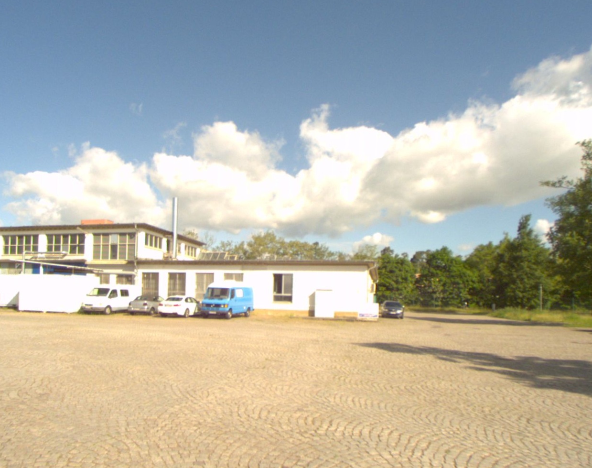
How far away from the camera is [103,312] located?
2782cm

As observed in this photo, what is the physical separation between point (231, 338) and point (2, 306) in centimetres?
3009

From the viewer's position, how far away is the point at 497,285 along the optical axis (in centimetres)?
6413

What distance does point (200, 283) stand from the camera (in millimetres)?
34039

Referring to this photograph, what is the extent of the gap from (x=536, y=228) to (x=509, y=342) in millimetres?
49536

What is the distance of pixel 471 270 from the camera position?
78.4m

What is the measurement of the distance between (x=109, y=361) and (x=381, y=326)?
20161 mm

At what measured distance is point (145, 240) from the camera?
36.0 metres

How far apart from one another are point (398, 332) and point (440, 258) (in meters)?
59.4

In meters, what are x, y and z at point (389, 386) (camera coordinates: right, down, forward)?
(1.86, 3.10, 8.72)

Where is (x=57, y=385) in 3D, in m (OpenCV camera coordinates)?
(-4.06, 2.53, 6.70)

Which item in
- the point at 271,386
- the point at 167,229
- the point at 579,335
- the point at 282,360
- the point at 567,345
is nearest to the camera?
the point at 271,386

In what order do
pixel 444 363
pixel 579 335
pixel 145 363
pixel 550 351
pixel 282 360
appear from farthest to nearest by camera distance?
pixel 579 335 > pixel 550 351 > pixel 444 363 > pixel 282 360 > pixel 145 363

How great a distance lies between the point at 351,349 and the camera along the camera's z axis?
14976 mm

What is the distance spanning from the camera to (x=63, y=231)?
37.4m

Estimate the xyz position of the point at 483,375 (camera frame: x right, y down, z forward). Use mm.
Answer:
(4662, 3599, 11136)

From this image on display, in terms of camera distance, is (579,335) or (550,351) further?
(579,335)

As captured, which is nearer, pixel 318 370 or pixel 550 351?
pixel 318 370

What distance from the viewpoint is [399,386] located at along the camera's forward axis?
28.9 feet

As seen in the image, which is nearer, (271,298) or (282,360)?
(282,360)

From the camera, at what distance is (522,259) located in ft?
203

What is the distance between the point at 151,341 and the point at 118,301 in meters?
16.9

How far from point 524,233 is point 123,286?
176ft
